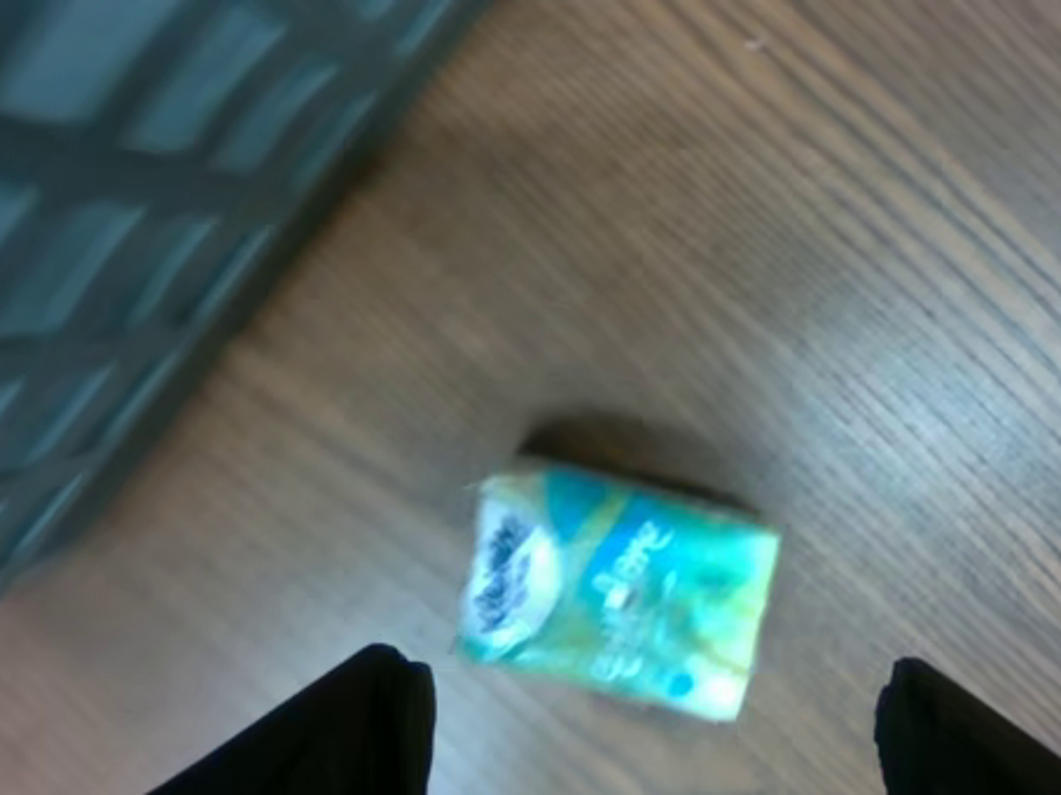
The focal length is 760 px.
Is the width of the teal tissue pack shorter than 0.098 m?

yep

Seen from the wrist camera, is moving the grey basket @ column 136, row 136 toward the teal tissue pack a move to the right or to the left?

right

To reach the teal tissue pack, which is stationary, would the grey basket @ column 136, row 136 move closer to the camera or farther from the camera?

farther

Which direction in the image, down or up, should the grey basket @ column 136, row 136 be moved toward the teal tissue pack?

down

